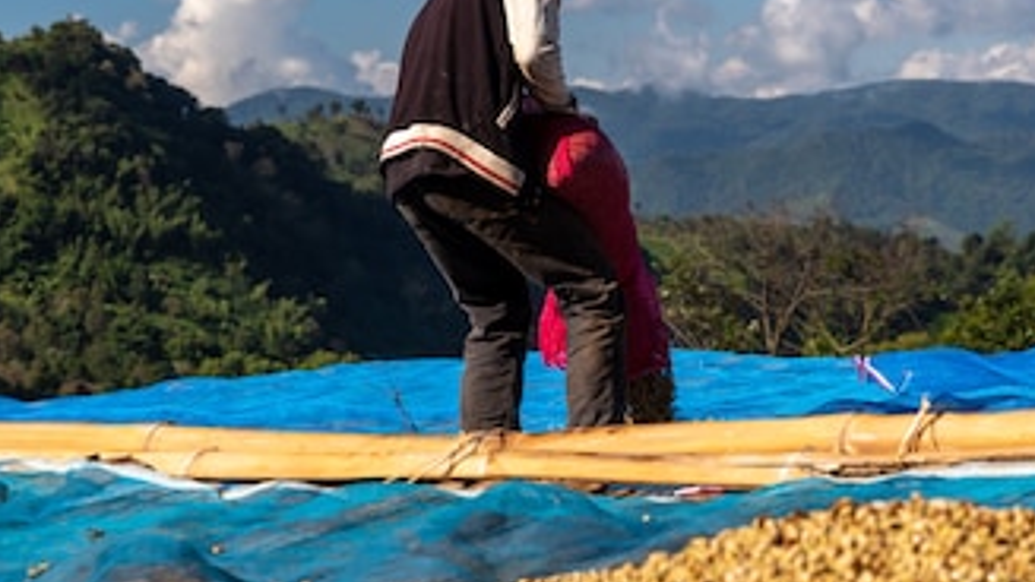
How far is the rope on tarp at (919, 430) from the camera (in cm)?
393.8
